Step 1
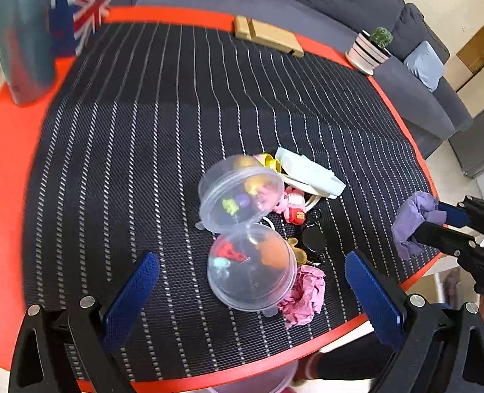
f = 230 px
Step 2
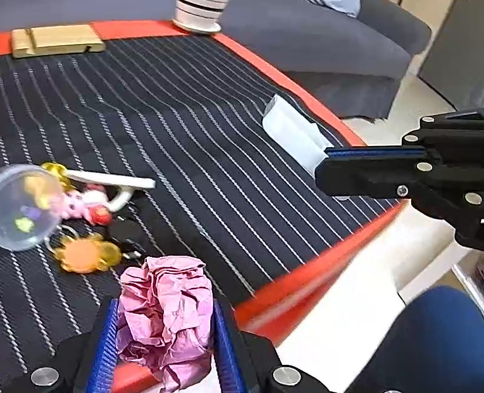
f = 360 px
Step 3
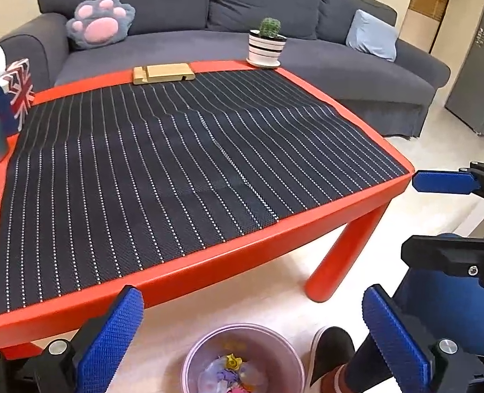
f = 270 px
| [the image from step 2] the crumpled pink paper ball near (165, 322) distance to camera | 96 millimetres |
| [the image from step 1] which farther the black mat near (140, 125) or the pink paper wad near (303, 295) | the black mat |
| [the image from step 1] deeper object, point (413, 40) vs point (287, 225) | point (413, 40) |
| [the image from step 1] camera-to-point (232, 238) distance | 144 millimetres |
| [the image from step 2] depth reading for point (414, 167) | 143 millimetres |
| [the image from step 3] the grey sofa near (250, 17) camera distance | 1138 millimetres |
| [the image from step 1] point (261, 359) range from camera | 135 millimetres |
